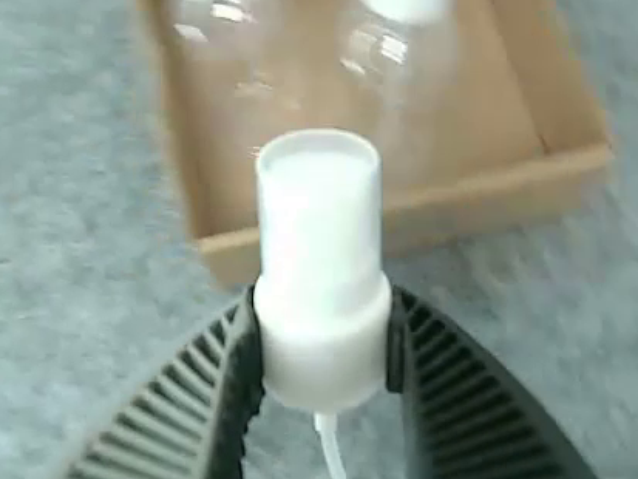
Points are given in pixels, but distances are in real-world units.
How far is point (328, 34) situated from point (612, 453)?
243mm

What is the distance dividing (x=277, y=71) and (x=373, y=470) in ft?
0.660

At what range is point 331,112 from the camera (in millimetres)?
349

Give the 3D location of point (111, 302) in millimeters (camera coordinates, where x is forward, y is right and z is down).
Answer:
(306, -89, 27)

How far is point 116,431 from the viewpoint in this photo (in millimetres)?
97

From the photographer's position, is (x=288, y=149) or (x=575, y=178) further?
(x=575, y=178)

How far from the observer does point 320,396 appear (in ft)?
0.423

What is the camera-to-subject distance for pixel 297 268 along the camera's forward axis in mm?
117

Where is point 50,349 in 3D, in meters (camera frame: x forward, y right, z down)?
(0.302, -0.113, 0.047)

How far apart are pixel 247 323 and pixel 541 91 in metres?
0.255

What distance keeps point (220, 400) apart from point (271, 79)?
0.911 ft

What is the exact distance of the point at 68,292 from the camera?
31.0cm

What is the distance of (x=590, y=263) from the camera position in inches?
12.27

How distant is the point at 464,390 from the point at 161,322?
21.7cm

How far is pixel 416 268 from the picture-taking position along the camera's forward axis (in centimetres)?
31.4

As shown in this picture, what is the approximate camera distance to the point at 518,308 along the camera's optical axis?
0.304 m

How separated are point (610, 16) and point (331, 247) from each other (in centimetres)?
31.6

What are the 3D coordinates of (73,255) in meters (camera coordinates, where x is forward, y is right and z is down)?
(0.316, -0.109, 0.007)

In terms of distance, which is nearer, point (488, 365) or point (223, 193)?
point (488, 365)

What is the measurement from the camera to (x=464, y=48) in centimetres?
36.2
